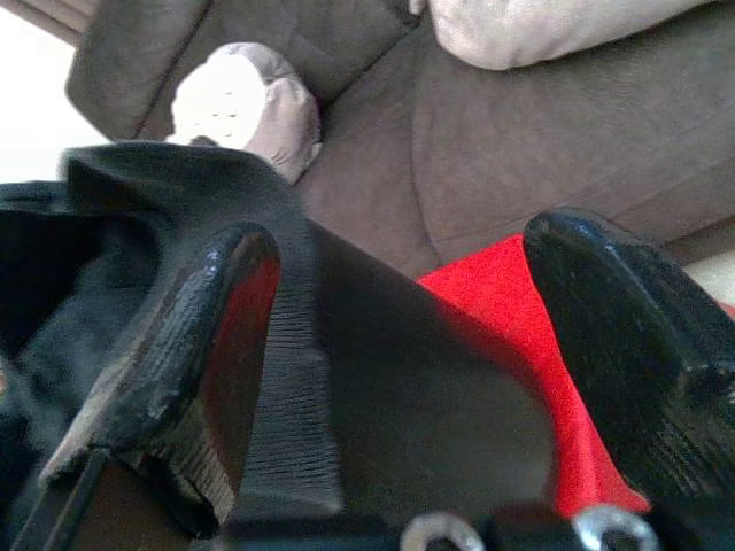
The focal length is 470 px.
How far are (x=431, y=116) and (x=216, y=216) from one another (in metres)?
0.526

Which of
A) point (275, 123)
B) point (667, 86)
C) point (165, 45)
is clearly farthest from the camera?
point (165, 45)

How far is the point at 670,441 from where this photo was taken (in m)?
0.063

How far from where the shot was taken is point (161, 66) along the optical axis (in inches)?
40.80

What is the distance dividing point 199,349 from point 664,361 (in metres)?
0.062

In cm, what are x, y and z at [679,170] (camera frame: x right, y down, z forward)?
(26.3, -8.3, 39.4)

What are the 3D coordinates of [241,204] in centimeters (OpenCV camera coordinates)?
(-3.8, -1.9, 14.1)

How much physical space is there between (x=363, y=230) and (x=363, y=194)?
64mm

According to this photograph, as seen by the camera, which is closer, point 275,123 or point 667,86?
point 667,86

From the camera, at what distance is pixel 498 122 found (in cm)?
50.3

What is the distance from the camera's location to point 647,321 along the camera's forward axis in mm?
64

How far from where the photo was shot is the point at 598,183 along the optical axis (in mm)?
428

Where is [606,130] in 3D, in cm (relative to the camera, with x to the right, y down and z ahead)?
(21.2, -12.3, 41.3)

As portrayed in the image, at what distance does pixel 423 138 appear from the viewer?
61.7 centimetres

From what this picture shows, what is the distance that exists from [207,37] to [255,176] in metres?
0.980

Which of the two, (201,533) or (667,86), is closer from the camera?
(201,533)

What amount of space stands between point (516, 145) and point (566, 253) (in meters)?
0.434

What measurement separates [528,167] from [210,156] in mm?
399

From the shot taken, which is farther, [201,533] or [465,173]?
[465,173]

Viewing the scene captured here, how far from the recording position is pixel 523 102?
0.476 m

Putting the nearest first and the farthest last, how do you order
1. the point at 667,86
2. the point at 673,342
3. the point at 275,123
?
the point at 673,342, the point at 667,86, the point at 275,123

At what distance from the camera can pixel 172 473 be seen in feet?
0.193

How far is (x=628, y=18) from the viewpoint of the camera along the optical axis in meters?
0.343
